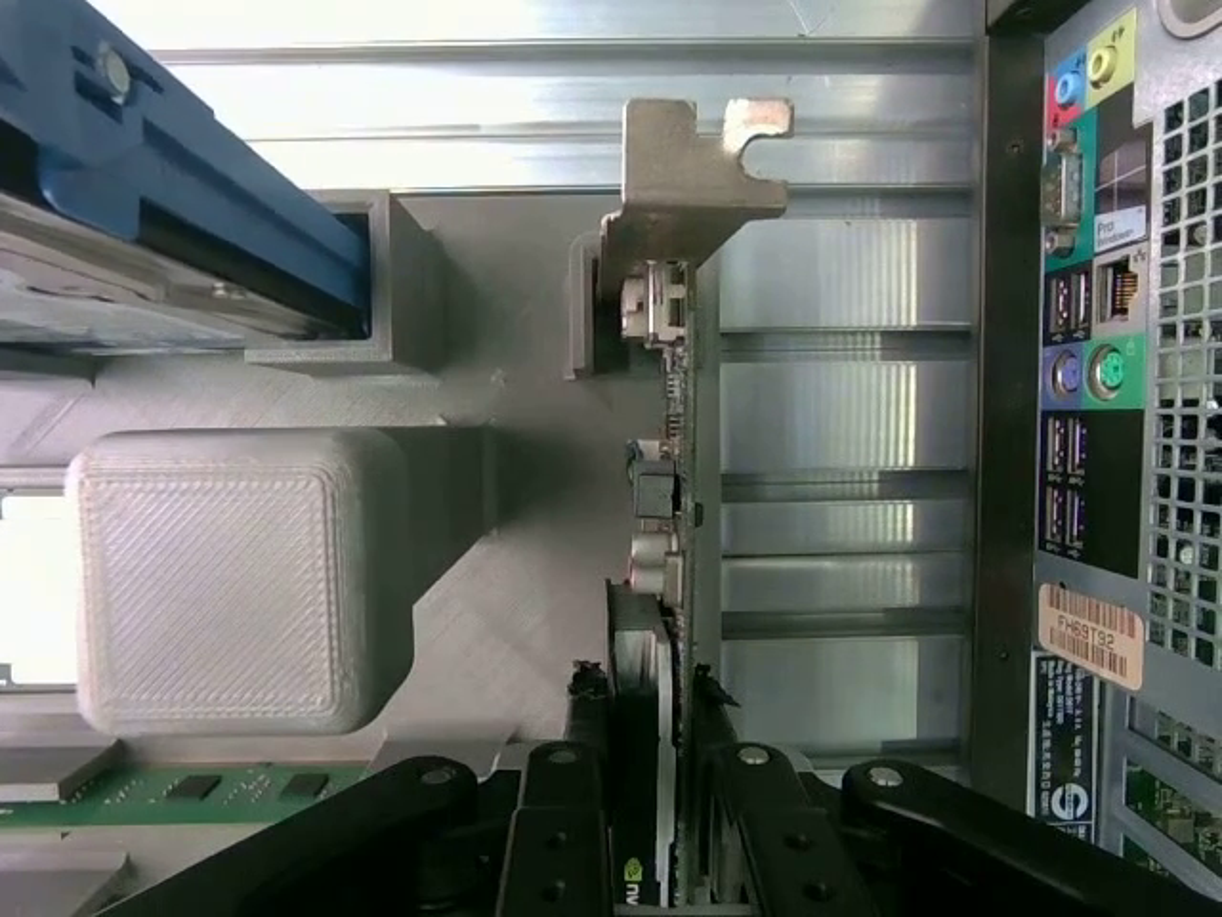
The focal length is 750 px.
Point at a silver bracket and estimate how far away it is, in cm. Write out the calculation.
Position in the image: (690, 191)
Edge pixels: (623, 202), (787, 202)
Size in pixels = 787 − 623 = 164 px
Actual size ≈ 2.2 cm
Depth = focal length × actual size / size in pixels = 750 × 2.2 / 164 = 10.1 cm
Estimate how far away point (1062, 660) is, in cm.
19.9
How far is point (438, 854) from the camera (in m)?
0.094
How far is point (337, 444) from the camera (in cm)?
6.8
